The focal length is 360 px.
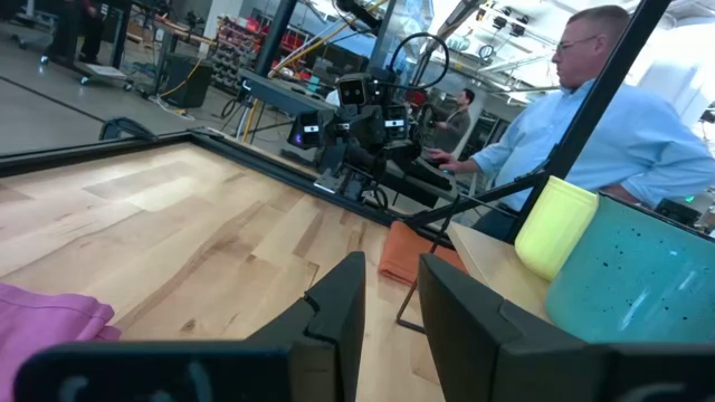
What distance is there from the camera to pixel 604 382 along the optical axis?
0.037m

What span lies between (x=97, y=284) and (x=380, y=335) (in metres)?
0.292

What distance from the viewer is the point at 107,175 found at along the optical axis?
51.6 centimetres

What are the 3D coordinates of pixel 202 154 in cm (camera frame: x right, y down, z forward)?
(-32.2, -10.2, 73.5)

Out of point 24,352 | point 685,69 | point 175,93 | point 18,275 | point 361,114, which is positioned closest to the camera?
point 24,352

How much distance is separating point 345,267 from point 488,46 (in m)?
4.875

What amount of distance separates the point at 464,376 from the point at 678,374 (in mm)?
42

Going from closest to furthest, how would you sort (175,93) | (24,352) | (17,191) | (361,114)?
(24,352) → (17,191) → (361,114) → (175,93)

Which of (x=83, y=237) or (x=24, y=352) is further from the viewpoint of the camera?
(x=83, y=237)

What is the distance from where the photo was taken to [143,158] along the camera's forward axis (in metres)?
0.617

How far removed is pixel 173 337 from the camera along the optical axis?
312mm

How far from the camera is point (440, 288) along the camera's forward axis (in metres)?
0.085

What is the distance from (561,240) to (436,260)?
0.304m

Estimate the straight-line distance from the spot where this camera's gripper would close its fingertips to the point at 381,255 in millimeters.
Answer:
519

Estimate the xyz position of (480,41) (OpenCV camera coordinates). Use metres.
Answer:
(1.447, -1.960, 4.327)

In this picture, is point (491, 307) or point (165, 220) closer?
point (491, 307)

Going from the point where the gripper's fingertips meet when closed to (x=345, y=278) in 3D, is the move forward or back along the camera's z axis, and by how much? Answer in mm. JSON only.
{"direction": "back", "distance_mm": 23}

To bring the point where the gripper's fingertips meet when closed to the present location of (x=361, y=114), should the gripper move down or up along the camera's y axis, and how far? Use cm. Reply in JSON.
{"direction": "up", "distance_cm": 17.4}

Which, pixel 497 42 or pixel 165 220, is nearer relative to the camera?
pixel 165 220

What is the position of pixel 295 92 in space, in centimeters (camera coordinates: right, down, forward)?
(-22.9, -39.6, 127.1)

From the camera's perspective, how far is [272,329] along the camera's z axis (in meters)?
0.063

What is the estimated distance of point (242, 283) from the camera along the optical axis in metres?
0.413

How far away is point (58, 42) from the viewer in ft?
11.494

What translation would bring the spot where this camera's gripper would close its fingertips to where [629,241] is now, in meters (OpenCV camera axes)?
(0.192, 0.009, 0.160)

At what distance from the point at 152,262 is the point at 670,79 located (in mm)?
3912

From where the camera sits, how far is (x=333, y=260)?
538mm

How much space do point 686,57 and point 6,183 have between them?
13.336 feet
